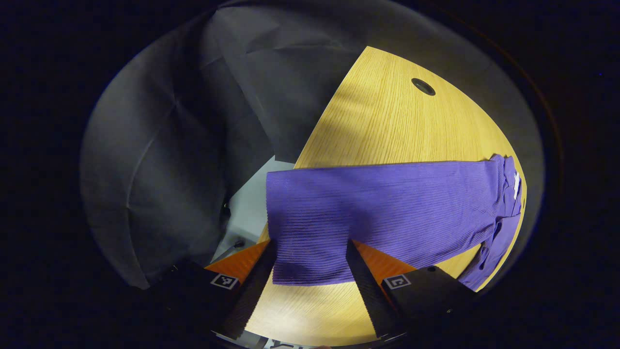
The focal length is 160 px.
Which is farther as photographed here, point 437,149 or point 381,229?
point 437,149

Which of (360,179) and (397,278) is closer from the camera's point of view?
(397,278)

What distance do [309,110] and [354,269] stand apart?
1.800 ft

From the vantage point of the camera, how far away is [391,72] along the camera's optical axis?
218 mm

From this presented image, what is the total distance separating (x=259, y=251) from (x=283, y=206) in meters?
0.055

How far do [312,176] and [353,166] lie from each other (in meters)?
0.045

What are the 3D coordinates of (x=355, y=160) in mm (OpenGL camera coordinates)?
(51, 21, -166)

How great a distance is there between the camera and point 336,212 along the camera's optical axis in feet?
0.483

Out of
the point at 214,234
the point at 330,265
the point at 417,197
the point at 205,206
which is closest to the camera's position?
the point at 330,265

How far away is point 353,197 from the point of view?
151 millimetres

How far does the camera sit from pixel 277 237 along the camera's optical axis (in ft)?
0.462

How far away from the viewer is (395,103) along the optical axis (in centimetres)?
19.4

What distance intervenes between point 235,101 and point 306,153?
1.516 feet

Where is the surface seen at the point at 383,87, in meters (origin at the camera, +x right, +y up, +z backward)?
(0.128, 0.178, -0.203)

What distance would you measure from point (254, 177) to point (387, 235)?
80.7 cm

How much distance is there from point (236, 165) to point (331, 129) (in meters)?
0.579

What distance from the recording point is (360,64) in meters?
0.219

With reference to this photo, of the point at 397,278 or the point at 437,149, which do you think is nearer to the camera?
the point at 397,278

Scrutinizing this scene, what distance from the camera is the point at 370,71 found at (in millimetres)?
214

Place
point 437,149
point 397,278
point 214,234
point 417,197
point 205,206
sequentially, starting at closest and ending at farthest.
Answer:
point 397,278, point 417,197, point 437,149, point 205,206, point 214,234

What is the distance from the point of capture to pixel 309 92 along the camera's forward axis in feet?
1.473

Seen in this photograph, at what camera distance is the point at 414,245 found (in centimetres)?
13.4

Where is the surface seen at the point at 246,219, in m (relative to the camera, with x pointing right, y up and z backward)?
(-0.360, -0.276, -0.809)
